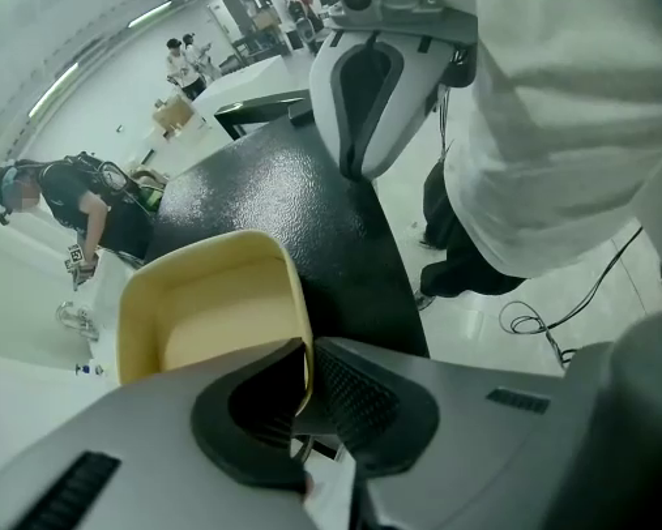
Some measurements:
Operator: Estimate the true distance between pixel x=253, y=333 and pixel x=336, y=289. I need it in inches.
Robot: 3.1 inches
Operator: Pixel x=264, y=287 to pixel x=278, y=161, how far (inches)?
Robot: 6.1 inches
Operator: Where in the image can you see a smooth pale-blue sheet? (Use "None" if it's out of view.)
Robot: None
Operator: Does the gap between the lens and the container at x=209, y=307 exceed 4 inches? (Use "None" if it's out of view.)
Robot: Yes
